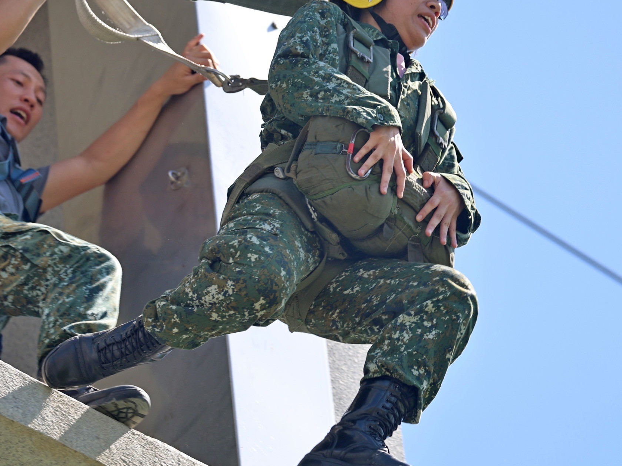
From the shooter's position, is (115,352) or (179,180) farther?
(179,180)

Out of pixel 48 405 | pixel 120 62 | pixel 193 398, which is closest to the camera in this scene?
pixel 48 405

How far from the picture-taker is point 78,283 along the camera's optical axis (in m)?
8.88

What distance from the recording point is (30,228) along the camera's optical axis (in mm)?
9214

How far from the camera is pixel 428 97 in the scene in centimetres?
897

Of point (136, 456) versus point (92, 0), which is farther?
point (92, 0)

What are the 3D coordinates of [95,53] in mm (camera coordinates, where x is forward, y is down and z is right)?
(12686, -850, -1022)

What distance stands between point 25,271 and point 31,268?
0.08ft

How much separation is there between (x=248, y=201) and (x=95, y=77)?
4.39m

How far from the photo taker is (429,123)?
9.02m

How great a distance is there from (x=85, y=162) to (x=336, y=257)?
347 cm

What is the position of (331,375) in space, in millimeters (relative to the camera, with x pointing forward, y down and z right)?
(11147, 594, 83)

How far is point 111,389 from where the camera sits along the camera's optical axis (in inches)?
323

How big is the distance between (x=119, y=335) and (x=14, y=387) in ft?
1.68

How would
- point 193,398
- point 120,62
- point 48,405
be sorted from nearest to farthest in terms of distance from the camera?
point 48,405
point 193,398
point 120,62

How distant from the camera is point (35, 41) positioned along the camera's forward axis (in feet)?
49.0

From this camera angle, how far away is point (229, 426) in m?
9.68

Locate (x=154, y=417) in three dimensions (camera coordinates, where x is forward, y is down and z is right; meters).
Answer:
(10.39, 0.72, -0.61)

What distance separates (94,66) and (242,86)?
2.76 meters

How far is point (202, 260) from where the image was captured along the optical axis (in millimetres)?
7948

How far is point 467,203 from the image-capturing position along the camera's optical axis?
8636mm

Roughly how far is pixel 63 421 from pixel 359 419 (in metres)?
0.88

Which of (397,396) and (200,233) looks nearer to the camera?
(397,396)
